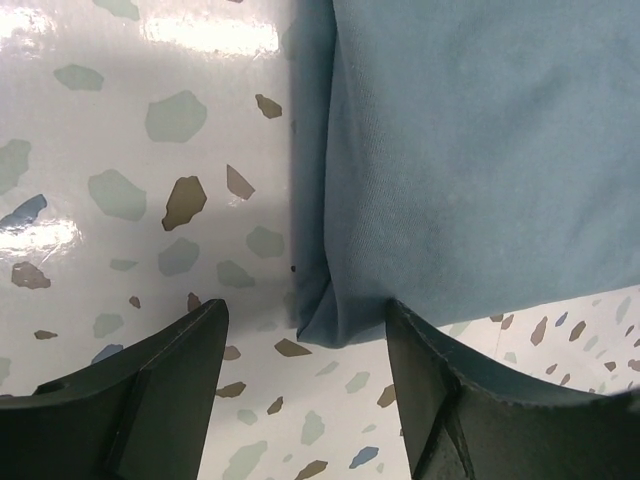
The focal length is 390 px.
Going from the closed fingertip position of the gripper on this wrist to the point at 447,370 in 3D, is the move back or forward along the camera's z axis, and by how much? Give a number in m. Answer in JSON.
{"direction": "back", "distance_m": 0.067}

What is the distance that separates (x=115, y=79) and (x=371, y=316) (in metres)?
0.12

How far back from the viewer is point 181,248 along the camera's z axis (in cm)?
13.7

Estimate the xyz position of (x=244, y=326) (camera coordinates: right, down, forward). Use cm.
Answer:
(-3.3, 3.4, 15.8)

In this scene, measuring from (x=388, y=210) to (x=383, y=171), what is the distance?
15 mm

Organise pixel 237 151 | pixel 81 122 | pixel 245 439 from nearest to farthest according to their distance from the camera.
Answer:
pixel 81 122, pixel 237 151, pixel 245 439

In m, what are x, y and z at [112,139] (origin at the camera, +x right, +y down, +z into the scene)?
(-0.065, -0.032, 0.118)

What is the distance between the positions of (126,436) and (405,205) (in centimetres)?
11.0

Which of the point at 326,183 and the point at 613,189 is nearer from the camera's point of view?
the point at 326,183

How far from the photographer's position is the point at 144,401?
7.9cm

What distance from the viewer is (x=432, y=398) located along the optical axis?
8.7 centimetres

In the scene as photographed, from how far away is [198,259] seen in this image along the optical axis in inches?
5.56

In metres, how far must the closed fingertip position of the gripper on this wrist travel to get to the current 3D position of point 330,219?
0.04

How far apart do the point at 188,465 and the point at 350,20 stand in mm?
139

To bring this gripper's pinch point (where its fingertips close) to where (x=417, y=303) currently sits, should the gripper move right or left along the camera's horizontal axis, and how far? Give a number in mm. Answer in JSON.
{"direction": "right", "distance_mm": 46}

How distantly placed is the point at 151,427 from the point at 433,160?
12.2 centimetres

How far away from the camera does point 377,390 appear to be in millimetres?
203

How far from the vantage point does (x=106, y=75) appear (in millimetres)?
111

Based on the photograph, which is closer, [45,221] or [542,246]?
[45,221]

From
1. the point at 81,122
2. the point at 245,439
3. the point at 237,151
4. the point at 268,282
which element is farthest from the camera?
the point at 245,439

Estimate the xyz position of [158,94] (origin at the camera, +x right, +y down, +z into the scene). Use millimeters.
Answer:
(-51, -45, 118)

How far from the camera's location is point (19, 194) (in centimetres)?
11.3

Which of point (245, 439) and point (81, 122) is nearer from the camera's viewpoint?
point (81, 122)

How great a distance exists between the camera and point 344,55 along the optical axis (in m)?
0.12

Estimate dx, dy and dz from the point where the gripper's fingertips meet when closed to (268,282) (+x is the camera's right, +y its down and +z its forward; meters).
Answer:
(-0.015, -0.009, 0.007)

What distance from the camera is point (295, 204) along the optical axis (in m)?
0.15

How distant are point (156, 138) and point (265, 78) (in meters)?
0.04
